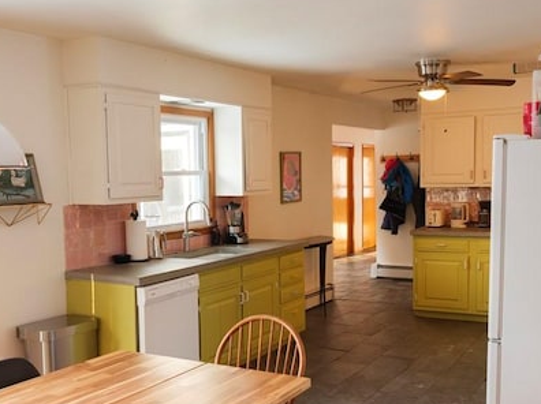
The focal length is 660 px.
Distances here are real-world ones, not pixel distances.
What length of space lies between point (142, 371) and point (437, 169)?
5.13 m

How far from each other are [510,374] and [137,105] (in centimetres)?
284

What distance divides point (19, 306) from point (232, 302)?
1630 millimetres

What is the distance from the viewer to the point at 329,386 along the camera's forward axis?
15.1 ft

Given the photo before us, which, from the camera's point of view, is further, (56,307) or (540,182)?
(56,307)

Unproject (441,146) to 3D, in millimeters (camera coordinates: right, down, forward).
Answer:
(1809, -578, 7133)

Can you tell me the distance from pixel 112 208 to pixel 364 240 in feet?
25.0

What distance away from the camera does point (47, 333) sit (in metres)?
3.79

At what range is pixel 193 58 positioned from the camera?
16.5ft

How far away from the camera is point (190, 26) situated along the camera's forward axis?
3.97 meters

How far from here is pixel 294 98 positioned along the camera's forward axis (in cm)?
703

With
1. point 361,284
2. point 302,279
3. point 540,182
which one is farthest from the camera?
point 361,284

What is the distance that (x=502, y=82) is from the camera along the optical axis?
5117mm

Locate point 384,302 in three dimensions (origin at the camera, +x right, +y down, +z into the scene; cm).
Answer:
(131, 115, 759)

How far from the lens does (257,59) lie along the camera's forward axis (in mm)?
5176

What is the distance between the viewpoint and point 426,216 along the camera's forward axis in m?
7.48

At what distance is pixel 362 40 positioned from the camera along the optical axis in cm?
452

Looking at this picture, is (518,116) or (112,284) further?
(518,116)

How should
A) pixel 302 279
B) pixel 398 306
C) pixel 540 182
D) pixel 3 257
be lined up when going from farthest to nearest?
pixel 398 306 → pixel 302 279 → pixel 3 257 → pixel 540 182

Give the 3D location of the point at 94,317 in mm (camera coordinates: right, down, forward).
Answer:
(-1131, 743, 4178)

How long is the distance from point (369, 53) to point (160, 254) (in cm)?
217

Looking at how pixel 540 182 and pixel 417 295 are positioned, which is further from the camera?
pixel 417 295

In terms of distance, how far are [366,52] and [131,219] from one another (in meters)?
2.12
